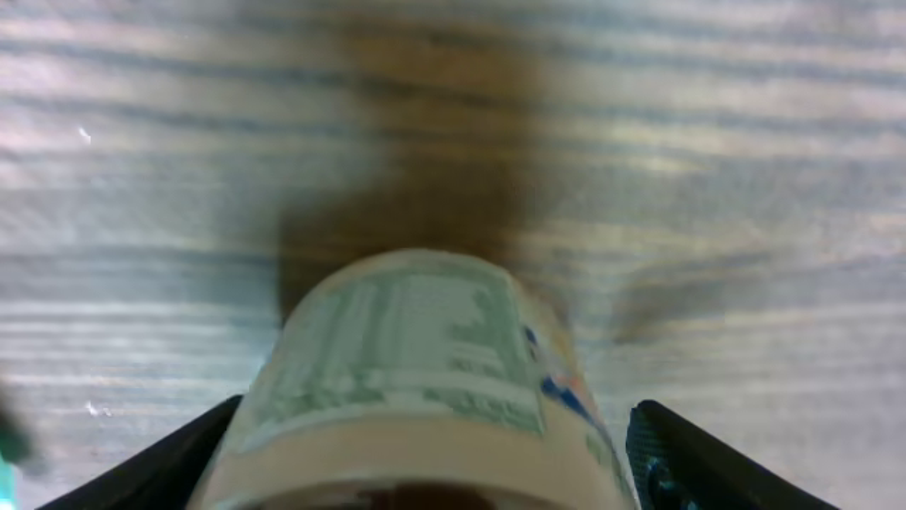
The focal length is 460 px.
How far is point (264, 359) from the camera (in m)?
0.11
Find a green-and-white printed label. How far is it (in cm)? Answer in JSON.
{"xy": [404, 346], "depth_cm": 6.7}
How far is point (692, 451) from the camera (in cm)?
7.1
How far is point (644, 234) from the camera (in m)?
0.10
